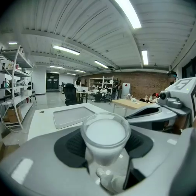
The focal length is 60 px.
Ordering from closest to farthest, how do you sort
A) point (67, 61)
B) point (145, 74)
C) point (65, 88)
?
1. point (65, 88)
2. point (145, 74)
3. point (67, 61)

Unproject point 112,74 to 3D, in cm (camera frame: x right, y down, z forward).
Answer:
(90.2, -153.0, 348.4)

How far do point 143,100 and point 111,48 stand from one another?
2170 mm

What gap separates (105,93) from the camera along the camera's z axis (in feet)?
9.96

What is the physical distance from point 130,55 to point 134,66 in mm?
1089

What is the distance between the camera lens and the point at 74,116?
38.9 cm

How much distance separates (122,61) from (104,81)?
5.841 feet

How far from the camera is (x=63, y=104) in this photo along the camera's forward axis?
2414 mm

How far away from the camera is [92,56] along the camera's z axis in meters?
2.00

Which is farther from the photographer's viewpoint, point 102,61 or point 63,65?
point 63,65

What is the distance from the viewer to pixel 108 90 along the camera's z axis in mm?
3382

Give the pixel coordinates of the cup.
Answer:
(106, 131)

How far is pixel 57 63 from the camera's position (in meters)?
3.04

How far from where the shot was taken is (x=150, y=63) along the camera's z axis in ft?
5.48

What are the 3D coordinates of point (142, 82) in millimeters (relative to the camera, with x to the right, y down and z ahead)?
(2215, -792, 2338)

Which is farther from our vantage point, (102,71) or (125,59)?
(102,71)

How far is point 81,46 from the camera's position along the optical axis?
1443 millimetres

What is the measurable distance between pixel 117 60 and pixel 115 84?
1.23 m
